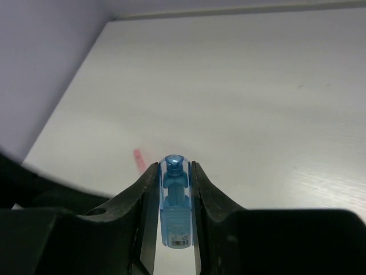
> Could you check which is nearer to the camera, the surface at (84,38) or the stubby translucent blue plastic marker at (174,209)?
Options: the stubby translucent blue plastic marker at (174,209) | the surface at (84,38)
the stubby translucent blue plastic marker at (174,209)
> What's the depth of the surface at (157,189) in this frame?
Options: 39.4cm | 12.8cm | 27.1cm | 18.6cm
12.8cm
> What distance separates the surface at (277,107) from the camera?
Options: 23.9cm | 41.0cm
41.0cm
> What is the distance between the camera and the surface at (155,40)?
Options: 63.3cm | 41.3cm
63.3cm
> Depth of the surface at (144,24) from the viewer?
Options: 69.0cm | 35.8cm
69.0cm
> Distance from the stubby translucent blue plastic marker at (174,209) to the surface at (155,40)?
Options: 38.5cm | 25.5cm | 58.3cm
58.3cm
